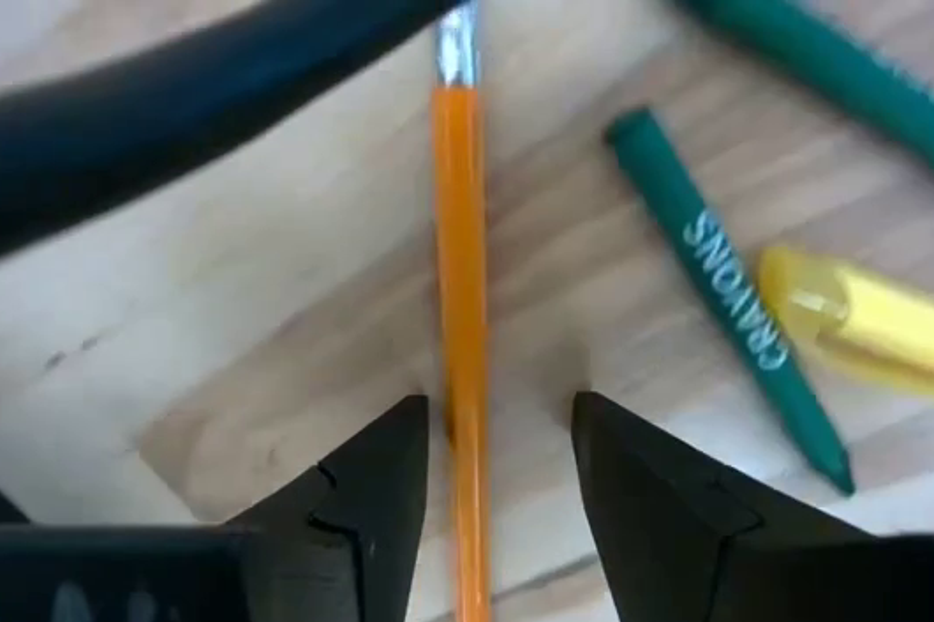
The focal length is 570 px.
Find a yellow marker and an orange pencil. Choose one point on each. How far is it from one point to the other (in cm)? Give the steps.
Yellow marker: pixel (890, 318), depth ≈ 9.3 cm
Orange pencil: pixel (459, 318), depth ≈ 9.8 cm
Gap in the image plane ≈ 7.1 cm
Depth gap = 9.8 - 9.3 = 0.5 cm
Distance = sqrt(gap in the image plane^2 + depth gap^2) = sqrt(7.1^2 + 0.5^2) = 7.1 cm
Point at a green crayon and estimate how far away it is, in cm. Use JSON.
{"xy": [732, 335], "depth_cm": 9.9}
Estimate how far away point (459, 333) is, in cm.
9.9
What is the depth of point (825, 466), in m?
0.108
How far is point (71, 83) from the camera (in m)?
0.085
